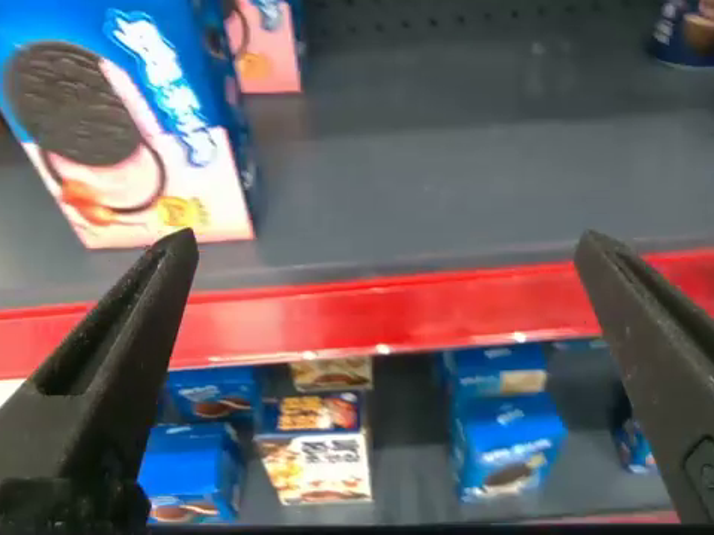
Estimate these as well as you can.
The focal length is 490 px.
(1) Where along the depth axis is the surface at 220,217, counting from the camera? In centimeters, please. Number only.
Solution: 26.0
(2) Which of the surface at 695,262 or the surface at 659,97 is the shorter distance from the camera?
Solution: surface at 695,262
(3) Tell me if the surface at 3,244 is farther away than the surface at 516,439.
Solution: nope
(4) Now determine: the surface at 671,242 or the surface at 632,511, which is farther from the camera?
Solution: surface at 632,511
